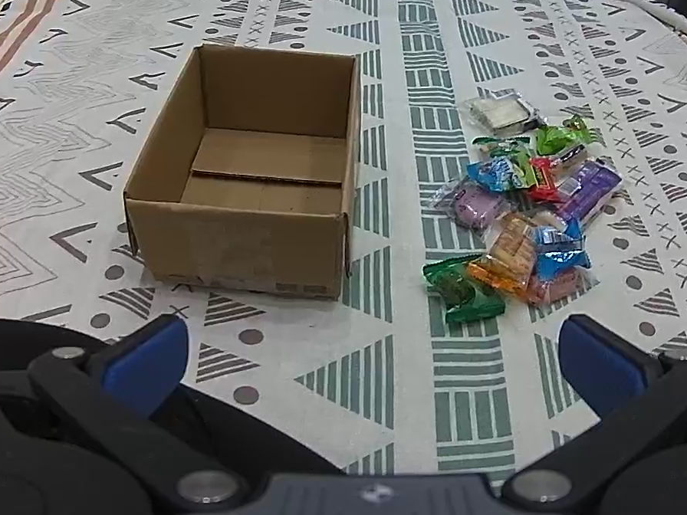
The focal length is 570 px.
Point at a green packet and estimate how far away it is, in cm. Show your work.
Location: (468, 303)
Edge pixels: (449, 259), (479, 319)
Span in the image = √((479 - 449)² + (319 - 259)²) = 67 px
Actual span ≈ 5.1 cm
Depth = focal length · actual span / span in the image = 570 · 5.1 / 67 = 43.4 cm
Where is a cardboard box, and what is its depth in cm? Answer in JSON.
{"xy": [243, 178], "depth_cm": 49.9}
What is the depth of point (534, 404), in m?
0.382
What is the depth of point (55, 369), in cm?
8.2
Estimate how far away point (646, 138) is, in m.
0.611
